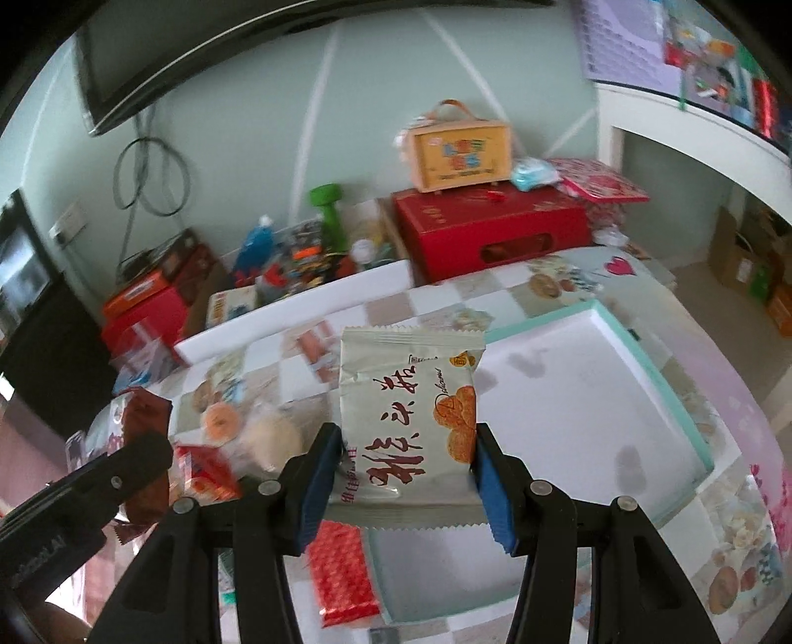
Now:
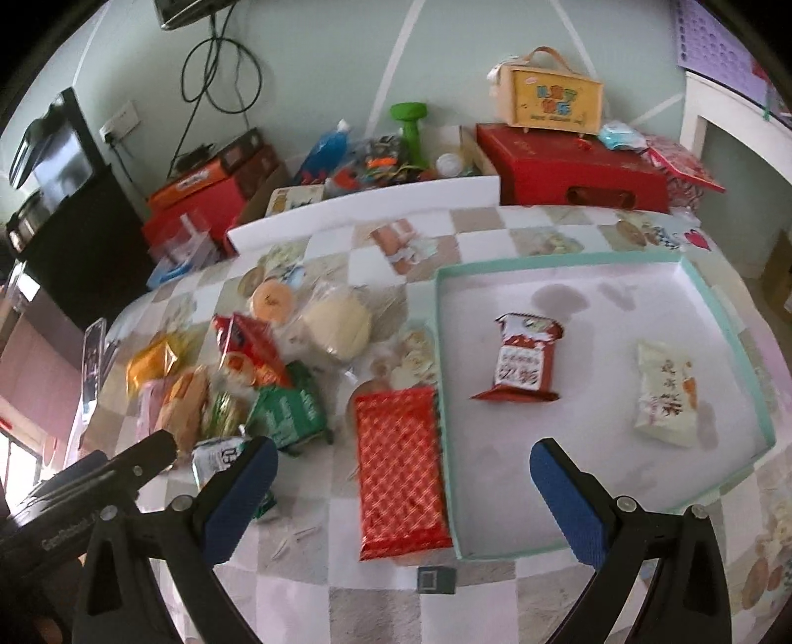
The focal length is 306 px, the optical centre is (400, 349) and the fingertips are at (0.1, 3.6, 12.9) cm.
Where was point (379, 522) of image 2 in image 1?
[331, 598]
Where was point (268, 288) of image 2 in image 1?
[215, 410]
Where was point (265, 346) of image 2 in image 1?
[218, 470]
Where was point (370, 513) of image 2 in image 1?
[323, 592]
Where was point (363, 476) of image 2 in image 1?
[313, 565]
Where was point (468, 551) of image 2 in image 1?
[404, 614]
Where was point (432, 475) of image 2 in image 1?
[362, 560]
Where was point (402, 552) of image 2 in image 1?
[351, 619]
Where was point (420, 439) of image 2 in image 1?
[349, 534]
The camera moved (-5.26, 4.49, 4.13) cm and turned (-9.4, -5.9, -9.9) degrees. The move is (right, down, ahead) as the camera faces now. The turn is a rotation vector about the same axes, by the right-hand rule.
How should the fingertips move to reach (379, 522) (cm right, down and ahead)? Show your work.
In image 1: (331, 598)
Lens distortion: too large to triangulate
Depth ~ 16.8 cm
Right of the camera ~ -1.3 cm
Down from the camera ~ 10.7 cm
Offset = (right, down, depth) - fingertips = (-1.3, 10.7, 16.8) - (0.1, 3.6, 12.9) = (-1.4, 7.1, 3.9) cm
Between the fingers? no
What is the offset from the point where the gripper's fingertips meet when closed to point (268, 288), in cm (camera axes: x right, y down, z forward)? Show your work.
In image 1: (215, 410)
Lens distortion: too large to triangulate
Depth ~ 27.8 cm
Right of the camera ~ -13.1 cm
Down from the camera ~ -6.0 cm
Offset = (right, down, depth) - fingertips = (-13.1, -6.0, 27.8) - (0.1, 3.6, 12.9) = (-13.2, -9.6, 14.9) cm
Between the fingers? no
